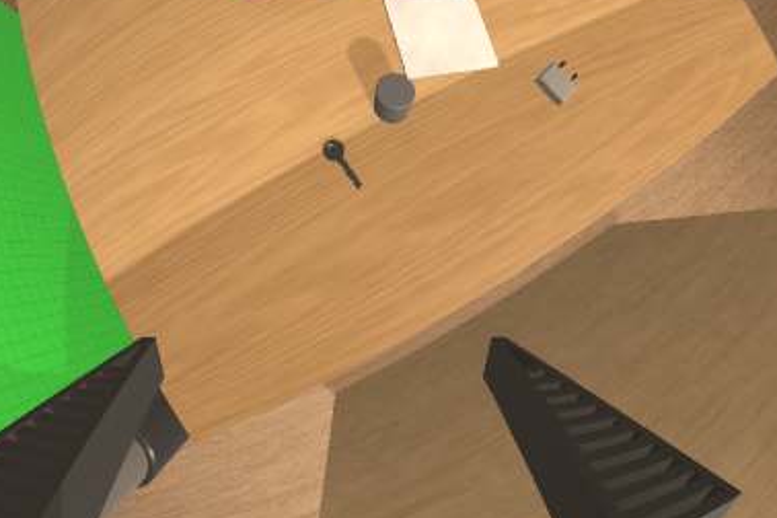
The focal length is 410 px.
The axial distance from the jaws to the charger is 30.1 cm.
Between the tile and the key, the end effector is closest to the key.
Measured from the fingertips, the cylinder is 29.0 cm away.
